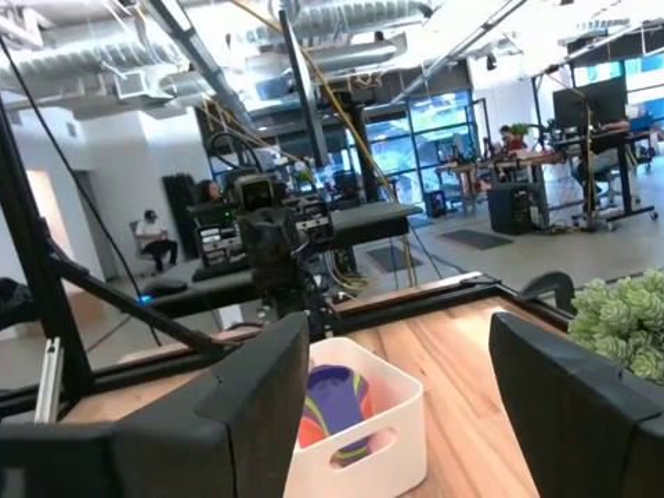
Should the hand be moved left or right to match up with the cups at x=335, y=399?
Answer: To line up with the cups at x=335, y=399, the gripper must shift left.
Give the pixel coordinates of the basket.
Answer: x=388, y=417
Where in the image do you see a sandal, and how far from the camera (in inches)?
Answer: I can't find the sandal in this picture.
